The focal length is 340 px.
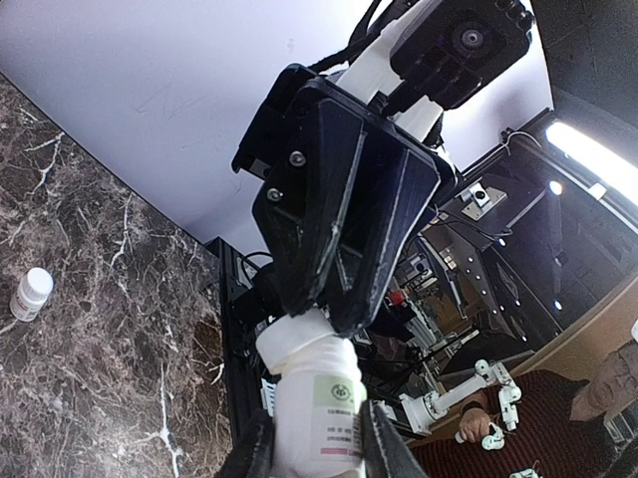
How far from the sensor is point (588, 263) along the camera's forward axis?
3.23m

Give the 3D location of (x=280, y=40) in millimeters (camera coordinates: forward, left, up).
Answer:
(542, 54, 360)

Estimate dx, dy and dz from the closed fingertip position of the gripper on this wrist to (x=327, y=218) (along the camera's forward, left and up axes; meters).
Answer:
(0.013, -0.003, 0.061)

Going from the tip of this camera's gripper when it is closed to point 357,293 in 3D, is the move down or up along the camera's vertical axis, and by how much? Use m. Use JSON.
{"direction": "up", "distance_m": 0.038}

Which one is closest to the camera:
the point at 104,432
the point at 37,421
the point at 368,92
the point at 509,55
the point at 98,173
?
the point at 509,55

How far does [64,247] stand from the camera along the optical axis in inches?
14.27

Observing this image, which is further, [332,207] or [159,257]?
[159,257]

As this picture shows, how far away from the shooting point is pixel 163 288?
49.8 cm

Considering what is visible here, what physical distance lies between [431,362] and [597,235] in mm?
2518

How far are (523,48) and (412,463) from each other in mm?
130

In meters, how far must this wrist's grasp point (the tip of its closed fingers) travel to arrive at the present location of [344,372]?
0.02

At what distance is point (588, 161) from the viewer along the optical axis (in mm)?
526

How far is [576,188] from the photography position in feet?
1.85

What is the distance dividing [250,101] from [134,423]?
557 millimetres

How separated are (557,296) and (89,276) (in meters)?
5.31

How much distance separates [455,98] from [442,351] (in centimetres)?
405.1

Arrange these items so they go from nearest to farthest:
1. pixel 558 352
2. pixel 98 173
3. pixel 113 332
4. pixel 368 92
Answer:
pixel 368 92
pixel 113 332
pixel 98 173
pixel 558 352

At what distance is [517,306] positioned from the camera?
4.99 m

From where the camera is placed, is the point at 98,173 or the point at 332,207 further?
the point at 98,173

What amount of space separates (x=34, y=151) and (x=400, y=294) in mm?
3860

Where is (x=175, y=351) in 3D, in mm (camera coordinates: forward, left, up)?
(437, 188, -155)

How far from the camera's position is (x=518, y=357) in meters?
2.16

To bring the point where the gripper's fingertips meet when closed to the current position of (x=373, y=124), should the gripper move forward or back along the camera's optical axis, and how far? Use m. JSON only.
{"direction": "forward", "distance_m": 0.044}

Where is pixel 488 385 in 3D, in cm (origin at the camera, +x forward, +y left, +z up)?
(97.9, -60.3, -49.2)

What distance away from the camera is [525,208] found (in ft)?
2.26

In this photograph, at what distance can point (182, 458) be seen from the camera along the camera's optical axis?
323mm

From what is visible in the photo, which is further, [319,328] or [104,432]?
[104,432]
